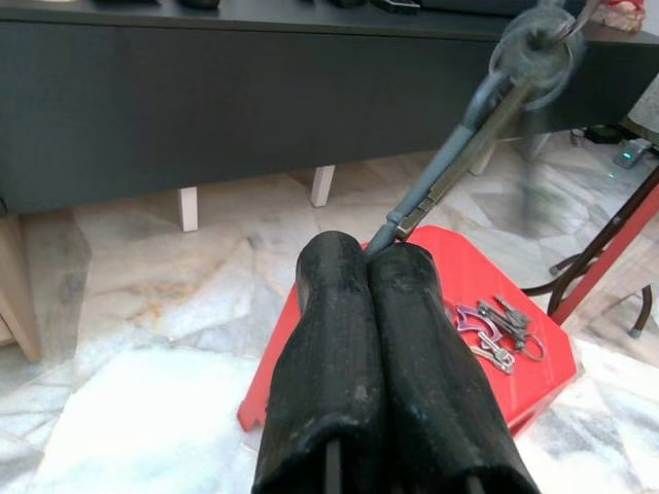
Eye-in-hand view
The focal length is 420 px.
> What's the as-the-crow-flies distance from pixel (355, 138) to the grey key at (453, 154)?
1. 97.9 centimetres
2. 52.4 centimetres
1
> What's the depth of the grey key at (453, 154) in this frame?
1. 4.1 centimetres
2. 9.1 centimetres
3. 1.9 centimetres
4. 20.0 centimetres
2
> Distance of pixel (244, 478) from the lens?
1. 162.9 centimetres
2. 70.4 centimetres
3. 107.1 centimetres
2
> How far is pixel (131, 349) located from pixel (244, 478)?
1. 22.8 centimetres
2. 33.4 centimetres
2
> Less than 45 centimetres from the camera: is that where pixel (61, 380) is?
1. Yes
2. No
2
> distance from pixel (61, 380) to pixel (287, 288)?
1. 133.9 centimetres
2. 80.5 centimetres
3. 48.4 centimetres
3
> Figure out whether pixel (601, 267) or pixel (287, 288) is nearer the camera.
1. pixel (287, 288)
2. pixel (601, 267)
2
